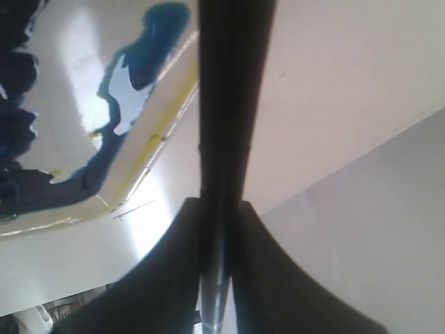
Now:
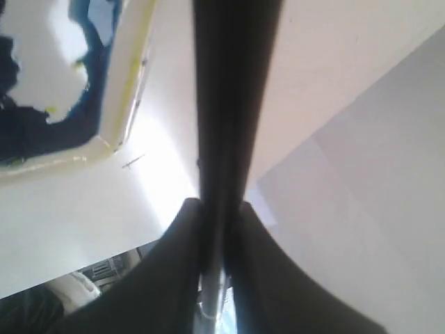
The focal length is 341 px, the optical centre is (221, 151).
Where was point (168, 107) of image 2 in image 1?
[174, 170]
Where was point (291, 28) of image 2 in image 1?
[309, 109]
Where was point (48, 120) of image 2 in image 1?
[51, 181]
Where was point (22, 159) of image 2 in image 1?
[14, 215]
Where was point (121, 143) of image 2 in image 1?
[121, 204]
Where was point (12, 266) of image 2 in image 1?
out of view
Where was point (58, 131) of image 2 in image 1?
[57, 190]
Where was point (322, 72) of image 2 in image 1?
[327, 144]
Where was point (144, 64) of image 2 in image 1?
[163, 140]
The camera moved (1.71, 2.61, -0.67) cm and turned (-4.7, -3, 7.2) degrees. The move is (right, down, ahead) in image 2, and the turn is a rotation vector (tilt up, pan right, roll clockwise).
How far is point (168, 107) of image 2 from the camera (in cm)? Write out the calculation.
Same point in image 1: (174, 170)
Lens distortion: small
With the camera's turn undone = (174, 170) rotated by (4.7, 3, -7.2) degrees = (193, 147)
Shift in y = 147 − 107 = 40 px
Pixels from centre = 147 − 151 = -4 px
Depth = (focal length × move down − pixels from centre × move ahead) ÷ shift = (341 × 2.61 − (-4) × (-0.67)) ÷ 40 = (890.01 − 2.68) ÷ 40 = 887.33 ÷ 40 = 22.2 cm
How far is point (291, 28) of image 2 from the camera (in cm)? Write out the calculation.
Same point in image 1: (309, 109)
Lens distortion: small
With the camera's turn undone = (309, 109) rotated by (4.7, 3, -7.2) degrees = (322, 67)
Shift in y = 67 − 28 = 39 px
Pixels from centre = 67 − 151 = -84 px
Depth = (focal length × move down − pixels from centre × move ahead) ÷ shift = (341 × 2.61 − (-84) × (-0.67)) ÷ 39 = (890.01 − 56.28) ÷ 39 = 833.73 ÷ 39 = 21.4 cm
